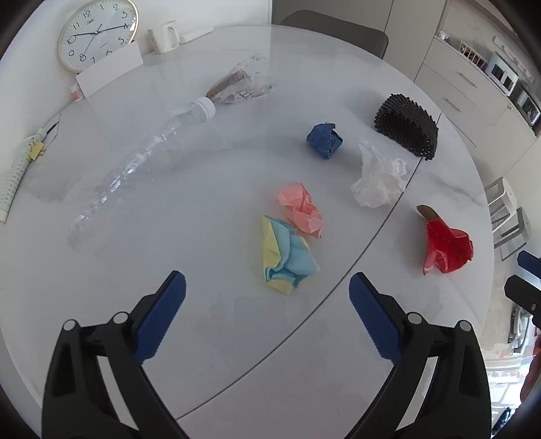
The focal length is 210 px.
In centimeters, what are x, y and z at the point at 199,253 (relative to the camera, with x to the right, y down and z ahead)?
(-5.9, 3.0, 17.6)

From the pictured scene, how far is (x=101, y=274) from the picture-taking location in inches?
6.30

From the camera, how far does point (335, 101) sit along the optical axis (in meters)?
0.284

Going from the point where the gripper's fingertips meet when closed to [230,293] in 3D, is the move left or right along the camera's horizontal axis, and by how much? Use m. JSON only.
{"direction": "left", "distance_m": 0.030}

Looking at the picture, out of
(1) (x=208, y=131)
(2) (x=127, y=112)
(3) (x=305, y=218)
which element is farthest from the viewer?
(2) (x=127, y=112)

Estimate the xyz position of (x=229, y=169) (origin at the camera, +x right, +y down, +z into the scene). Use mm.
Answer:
(-39, -55, 216)

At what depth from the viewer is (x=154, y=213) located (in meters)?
0.191

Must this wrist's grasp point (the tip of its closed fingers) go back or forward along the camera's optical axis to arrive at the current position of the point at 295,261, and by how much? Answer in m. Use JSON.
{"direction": "forward", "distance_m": 0.025}

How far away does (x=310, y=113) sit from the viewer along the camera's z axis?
0.263m

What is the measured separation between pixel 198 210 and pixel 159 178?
68 millimetres

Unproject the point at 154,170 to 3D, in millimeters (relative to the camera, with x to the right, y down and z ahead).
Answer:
(-131, -59, 214)

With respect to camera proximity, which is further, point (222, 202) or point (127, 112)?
point (127, 112)

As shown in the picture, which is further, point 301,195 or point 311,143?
point 311,143

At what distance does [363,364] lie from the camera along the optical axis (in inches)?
5.36

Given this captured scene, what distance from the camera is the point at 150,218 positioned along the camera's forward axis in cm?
18.9

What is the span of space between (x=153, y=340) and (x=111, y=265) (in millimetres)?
149

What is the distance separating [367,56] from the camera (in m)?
0.429

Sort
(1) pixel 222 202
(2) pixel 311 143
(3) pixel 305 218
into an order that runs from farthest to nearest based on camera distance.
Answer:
(2) pixel 311 143 > (1) pixel 222 202 > (3) pixel 305 218

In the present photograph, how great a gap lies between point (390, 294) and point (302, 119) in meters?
0.237

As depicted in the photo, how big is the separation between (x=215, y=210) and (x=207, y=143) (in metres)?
0.095

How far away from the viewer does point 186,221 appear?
18.9cm

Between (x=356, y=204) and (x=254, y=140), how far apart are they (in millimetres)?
137

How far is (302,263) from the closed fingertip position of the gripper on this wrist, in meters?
0.036

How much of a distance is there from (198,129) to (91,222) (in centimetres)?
18.0

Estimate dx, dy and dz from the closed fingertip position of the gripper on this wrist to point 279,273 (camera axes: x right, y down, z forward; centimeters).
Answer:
(1.0, 0.6, 2.4)

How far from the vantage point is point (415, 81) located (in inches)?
43.48
